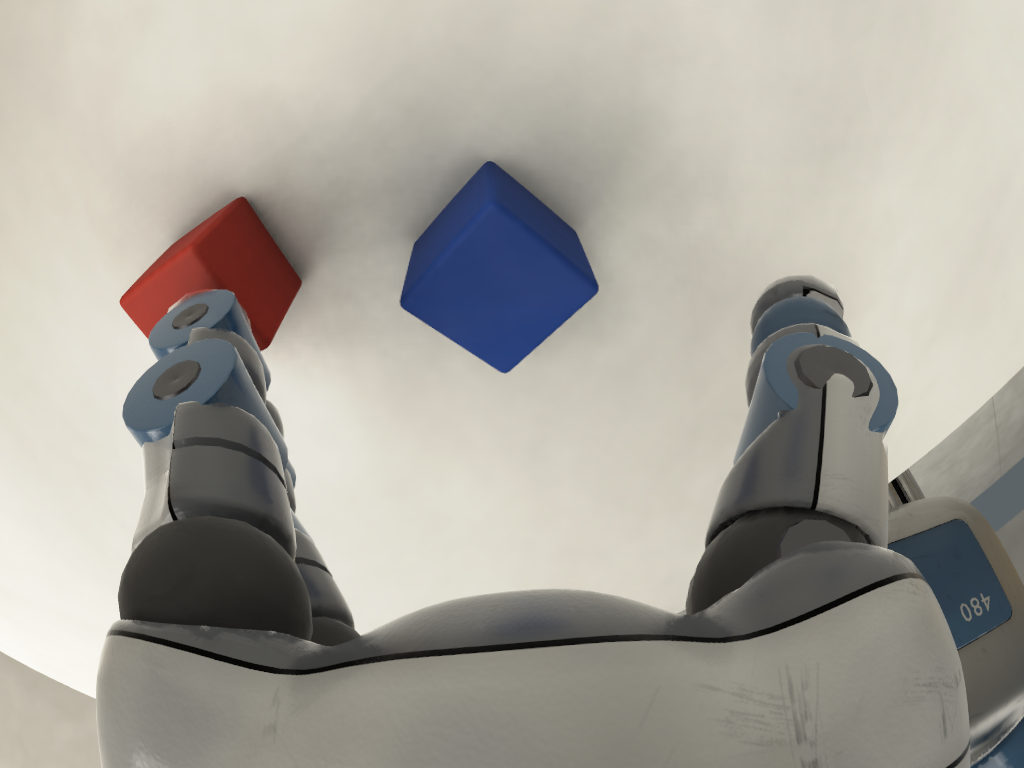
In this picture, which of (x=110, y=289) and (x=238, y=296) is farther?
(x=110, y=289)

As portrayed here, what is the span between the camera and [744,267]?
0.515 ft

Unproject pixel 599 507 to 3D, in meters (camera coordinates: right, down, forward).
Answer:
(0.043, 0.061, 0.242)

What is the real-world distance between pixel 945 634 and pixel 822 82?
0.496ft

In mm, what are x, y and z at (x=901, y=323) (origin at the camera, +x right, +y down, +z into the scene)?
(173, -27, 176)

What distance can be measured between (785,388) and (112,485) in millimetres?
311

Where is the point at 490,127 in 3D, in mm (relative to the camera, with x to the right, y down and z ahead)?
(-6, -70, 124)

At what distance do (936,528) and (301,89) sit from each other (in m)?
0.595

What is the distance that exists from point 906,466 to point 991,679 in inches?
10.63

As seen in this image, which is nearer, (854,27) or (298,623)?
(298,623)

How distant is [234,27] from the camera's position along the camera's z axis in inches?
3.80

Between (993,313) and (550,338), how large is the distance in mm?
237

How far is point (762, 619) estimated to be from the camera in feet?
0.131

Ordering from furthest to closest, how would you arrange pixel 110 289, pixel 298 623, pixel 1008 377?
pixel 1008 377
pixel 110 289
pixel 298 623

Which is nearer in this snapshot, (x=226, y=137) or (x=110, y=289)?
(x=226, y=137)

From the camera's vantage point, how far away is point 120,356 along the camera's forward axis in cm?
16.3

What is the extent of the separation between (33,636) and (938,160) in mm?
1147

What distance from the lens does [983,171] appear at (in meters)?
0.126

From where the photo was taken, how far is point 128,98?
0.335 feet

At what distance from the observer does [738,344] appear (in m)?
0.179

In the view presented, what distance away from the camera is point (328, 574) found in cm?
8.5

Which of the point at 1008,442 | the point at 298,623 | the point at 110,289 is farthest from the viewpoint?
the point at 1008,442

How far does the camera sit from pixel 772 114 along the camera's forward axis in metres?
0.122
